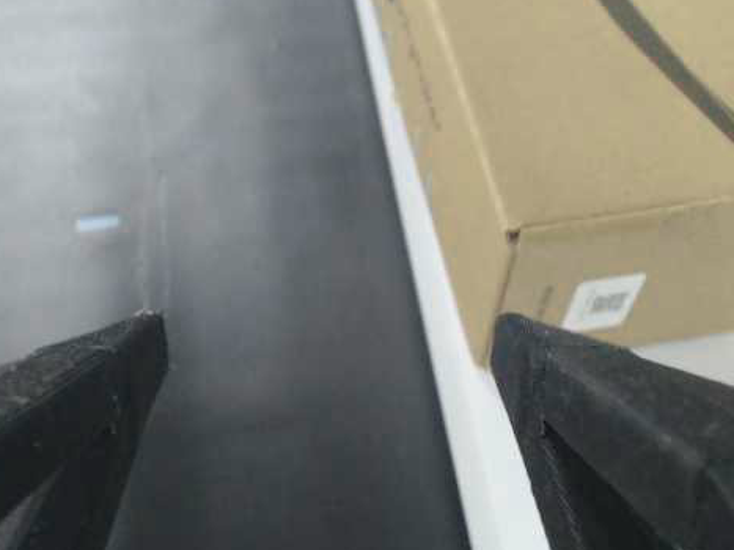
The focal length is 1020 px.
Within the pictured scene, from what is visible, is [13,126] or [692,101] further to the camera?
[13,126]

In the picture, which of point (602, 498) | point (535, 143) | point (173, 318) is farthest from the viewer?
point (173, 318)

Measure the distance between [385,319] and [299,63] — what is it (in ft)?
0.482

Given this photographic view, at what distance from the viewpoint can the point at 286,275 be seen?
0.425m

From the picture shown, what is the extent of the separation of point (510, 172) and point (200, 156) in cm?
20.5

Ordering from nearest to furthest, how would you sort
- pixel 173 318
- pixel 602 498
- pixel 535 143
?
pixel 602 498 < pixel 535 143 < pixel 173 318

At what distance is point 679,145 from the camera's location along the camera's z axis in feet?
0.977

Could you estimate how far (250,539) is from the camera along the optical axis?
1.194 feet

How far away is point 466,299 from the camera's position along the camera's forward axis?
337mm

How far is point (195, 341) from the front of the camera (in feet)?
1.336

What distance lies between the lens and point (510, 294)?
0.977ft

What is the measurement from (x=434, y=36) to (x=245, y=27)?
19.9cm

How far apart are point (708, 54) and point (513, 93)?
6.4 cm

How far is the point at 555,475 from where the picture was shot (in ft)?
0.453

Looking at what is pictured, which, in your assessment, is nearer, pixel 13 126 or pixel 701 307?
pixel 701 307

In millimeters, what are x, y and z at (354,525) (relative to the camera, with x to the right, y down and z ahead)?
(-5, 91, 368)

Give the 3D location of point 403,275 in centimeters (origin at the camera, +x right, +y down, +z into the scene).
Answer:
(1.5, 0.0, 42.8)

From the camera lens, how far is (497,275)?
295 mm

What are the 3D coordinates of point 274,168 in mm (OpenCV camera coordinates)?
(-41, -47, 456)

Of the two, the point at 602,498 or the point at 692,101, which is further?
the point at 692,101

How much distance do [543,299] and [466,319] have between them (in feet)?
0.141

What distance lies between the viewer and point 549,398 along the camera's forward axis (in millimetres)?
134

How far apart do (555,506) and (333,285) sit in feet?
0.948
